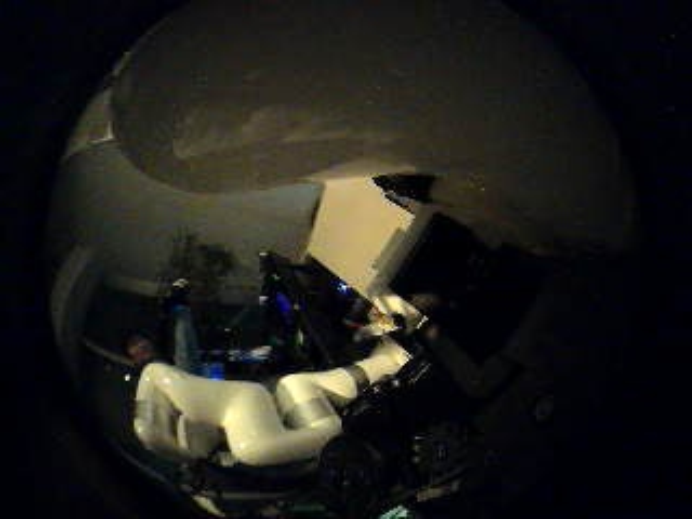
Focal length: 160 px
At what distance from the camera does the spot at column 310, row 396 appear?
About 23.6 centimeters.
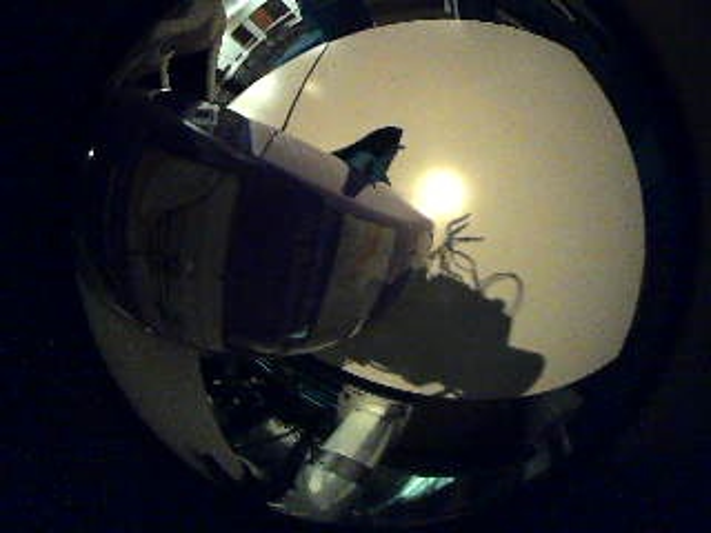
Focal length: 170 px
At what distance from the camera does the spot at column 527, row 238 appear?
About 15.5 centimeters.
